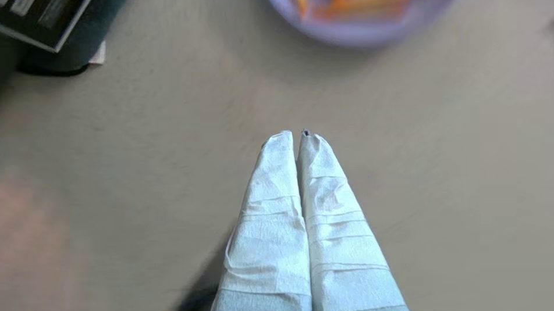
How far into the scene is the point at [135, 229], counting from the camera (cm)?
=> approx. 36.9 cm
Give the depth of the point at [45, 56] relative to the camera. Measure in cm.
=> approx. 36.1 cm
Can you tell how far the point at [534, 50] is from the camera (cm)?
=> approx. 33.4 cm
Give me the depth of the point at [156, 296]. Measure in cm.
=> approx. 36.7 cm
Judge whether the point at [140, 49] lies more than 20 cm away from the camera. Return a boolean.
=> true
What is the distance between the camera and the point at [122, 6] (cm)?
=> approx. 37.3 cm
